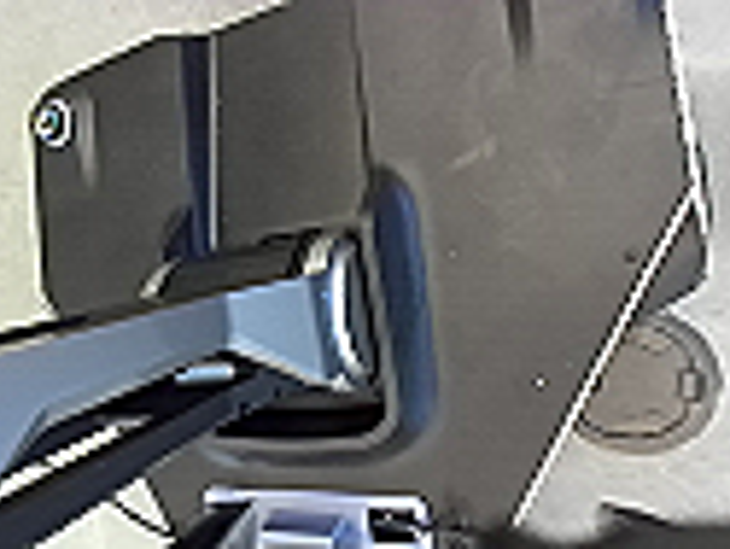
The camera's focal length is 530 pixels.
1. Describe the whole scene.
A large dark panel with a recessed opening fills most of the view, with a pale surface around it. Metallic and black gripper parts reach in from the left, and another pale mechanical part shows at the bottom. A round greyish-brown cover is partly visible at the right.
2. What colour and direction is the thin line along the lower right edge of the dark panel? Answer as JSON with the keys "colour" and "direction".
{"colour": "white", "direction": "diagonal"}
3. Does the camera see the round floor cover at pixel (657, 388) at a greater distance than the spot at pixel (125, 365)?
yep
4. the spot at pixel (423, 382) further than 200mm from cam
yep
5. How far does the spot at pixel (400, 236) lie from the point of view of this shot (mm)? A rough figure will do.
about 409mm
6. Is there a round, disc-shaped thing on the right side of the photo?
Yes, there is a round, disc-shaped thing on the right side.
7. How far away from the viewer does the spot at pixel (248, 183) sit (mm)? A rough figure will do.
about 525mm
